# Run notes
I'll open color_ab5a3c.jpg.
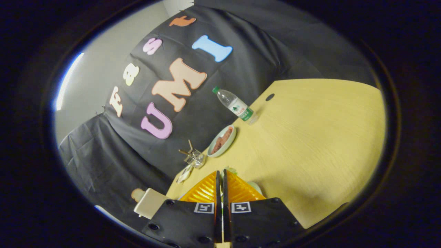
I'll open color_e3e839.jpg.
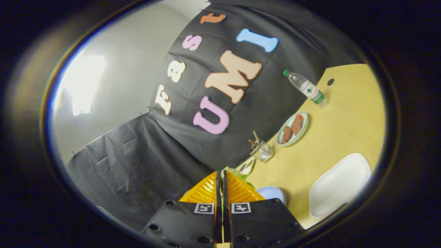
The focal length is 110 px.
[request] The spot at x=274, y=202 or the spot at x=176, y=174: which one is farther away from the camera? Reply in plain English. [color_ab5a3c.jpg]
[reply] The more distant is the spot at x=176, y=174.
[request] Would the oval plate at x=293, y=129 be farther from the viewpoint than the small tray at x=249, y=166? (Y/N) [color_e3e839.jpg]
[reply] N
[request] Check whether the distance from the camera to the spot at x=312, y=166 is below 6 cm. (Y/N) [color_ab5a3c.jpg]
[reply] N
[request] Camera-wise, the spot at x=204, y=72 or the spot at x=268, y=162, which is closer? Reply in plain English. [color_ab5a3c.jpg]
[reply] It's the spot at x=268, y=162.
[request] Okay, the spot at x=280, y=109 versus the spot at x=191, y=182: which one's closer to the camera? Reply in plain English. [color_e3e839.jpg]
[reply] I'd say the spot at x=280, y=109.
